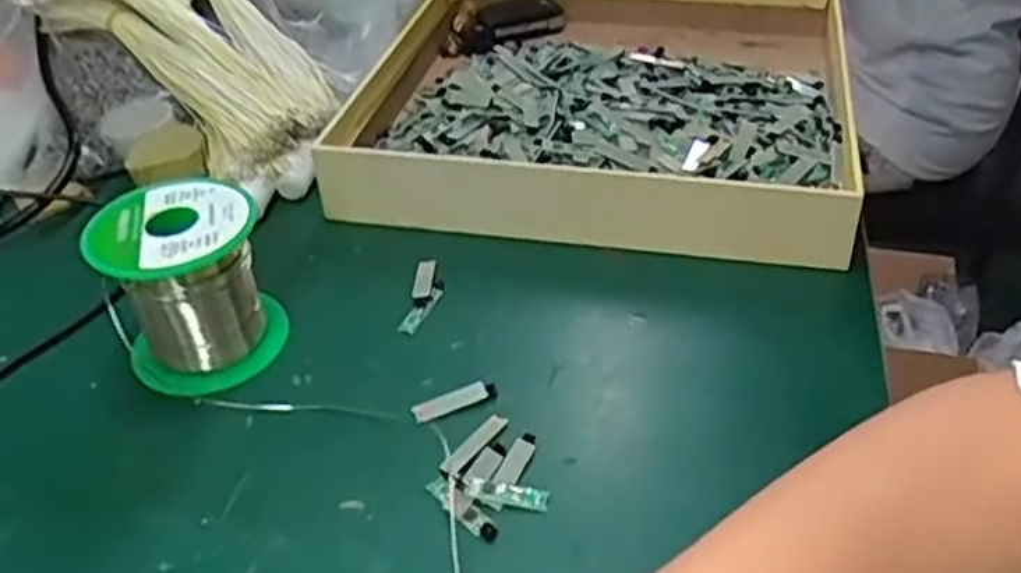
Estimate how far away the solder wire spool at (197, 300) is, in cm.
41.0
